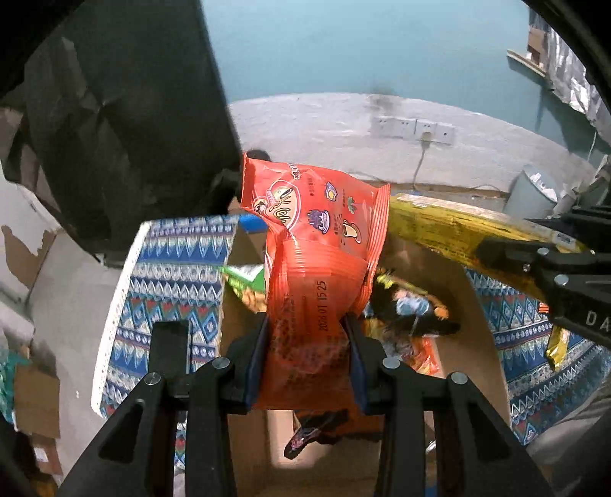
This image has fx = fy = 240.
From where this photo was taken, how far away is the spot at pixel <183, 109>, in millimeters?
450 millimeters

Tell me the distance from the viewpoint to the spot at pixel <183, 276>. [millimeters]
346 millimeters

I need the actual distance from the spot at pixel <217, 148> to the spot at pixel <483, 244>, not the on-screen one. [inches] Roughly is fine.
30 inches

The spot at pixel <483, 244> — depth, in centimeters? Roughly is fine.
11 centimeters

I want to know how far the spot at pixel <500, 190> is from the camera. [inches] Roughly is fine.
33 inches

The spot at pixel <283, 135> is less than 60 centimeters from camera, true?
No

